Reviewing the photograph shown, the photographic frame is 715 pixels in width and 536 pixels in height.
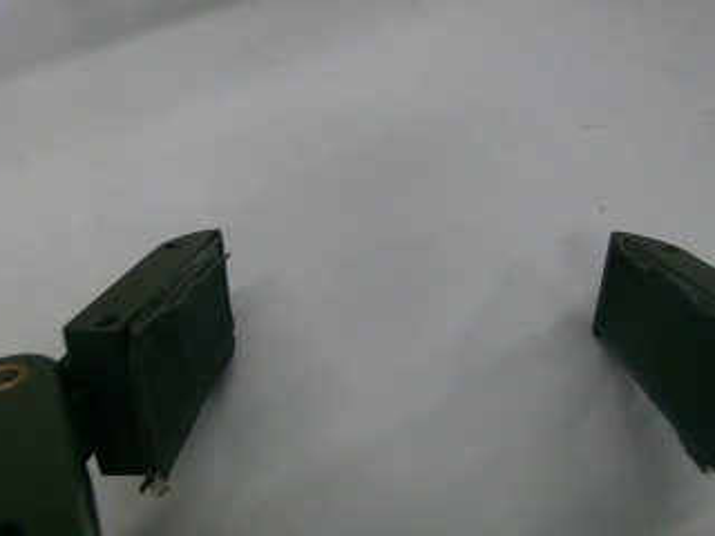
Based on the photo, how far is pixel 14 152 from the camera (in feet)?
0.423

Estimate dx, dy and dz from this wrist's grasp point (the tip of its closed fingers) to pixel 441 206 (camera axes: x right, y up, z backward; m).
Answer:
(0.004, 0.022, -0.007)

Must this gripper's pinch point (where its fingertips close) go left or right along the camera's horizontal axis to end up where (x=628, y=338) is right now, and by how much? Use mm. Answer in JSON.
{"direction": "right", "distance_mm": 34}

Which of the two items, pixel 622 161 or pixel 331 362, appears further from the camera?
pixel 622 161

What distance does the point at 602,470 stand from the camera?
9.1 centimetres

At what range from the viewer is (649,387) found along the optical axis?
0.266ft

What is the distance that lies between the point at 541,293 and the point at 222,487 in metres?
0.078

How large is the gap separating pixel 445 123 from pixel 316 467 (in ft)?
0.303

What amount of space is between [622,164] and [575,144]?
0.043ft

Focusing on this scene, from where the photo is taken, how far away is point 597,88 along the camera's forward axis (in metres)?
0.136

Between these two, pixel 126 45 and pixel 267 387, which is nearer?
pixel 267 387

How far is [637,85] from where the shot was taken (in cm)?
13.6

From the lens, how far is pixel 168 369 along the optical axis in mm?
70

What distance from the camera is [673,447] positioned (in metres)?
0.092

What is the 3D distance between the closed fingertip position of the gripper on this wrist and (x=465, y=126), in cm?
5.1

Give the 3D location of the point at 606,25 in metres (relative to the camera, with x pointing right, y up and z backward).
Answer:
(0.079, 0.077, -0.148)

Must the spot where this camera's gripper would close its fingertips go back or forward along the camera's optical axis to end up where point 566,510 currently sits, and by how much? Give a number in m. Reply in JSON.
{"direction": "back", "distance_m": 0.024}

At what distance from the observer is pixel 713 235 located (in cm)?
11.3

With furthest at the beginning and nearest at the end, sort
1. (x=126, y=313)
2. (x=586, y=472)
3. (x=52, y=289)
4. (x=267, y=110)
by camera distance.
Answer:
(x=267, y=110)
(x=52, y=289)
(x=586, y=472)
(x=126, y=313)

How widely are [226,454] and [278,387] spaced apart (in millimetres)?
16

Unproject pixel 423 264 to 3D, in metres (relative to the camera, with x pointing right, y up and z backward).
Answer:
(0.015, 0.001, -0.112)

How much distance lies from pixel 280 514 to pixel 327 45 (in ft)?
0.415

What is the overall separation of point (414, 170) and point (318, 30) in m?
0.061

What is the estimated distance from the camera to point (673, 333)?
7.5 centimetres

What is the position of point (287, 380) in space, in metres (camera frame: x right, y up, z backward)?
(-0.014, -0.023, -0.101)

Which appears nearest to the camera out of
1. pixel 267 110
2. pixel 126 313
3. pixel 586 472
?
pixel 126 313
